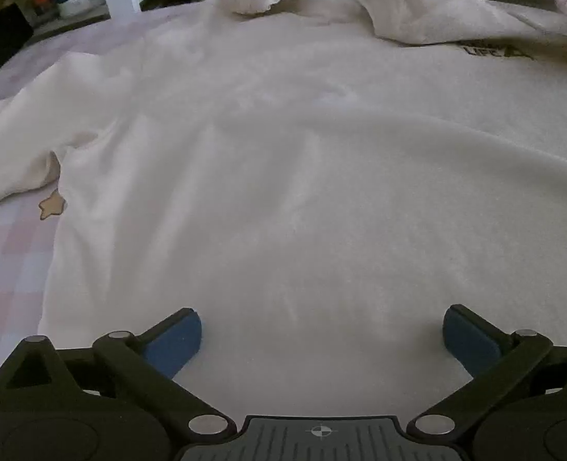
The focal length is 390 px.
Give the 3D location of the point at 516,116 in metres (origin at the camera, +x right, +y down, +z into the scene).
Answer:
(0.161, -0.079, 0.226)

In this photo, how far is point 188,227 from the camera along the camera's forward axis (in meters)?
0.19

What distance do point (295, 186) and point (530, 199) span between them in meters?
0.13

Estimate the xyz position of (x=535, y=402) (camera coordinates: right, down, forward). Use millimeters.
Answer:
(47, 33, 57)

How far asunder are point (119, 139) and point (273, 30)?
0.585 feet

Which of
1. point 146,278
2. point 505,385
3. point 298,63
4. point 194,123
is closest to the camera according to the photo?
point 505,385

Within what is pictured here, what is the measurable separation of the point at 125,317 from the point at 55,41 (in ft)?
1.50

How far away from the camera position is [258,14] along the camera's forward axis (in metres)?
0.35

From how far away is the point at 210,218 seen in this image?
193 mm

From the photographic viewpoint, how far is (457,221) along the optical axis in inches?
6.94

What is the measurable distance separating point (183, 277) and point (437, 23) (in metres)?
0.28

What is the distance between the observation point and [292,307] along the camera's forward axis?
0.16 meters

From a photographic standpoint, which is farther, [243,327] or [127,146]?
[127,146]

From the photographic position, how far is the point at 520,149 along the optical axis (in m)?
0.20

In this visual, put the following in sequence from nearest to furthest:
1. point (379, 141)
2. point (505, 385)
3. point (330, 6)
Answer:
point (505, 385) < point (379, 141) < point (330, 6)

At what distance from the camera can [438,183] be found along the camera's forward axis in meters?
0.19

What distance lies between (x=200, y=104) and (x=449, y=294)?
0.671ft

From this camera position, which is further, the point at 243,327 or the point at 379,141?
the point at 379,141

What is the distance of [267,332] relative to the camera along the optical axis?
152 mm

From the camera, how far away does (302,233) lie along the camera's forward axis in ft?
0.60

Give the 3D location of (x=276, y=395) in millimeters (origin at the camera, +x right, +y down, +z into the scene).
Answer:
(-4, 61, 135)

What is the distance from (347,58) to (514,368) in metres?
0.27

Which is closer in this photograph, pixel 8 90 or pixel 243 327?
pixel 243 327
